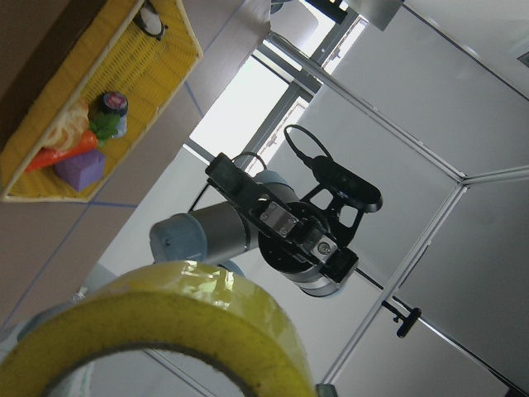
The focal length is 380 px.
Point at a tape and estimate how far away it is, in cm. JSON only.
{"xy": [202, 312], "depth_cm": 11.1}
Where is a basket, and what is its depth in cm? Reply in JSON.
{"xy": [142, 76], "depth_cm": 77.4}
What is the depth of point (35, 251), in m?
0.884
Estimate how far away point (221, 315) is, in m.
0.112
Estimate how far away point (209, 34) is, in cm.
95.7
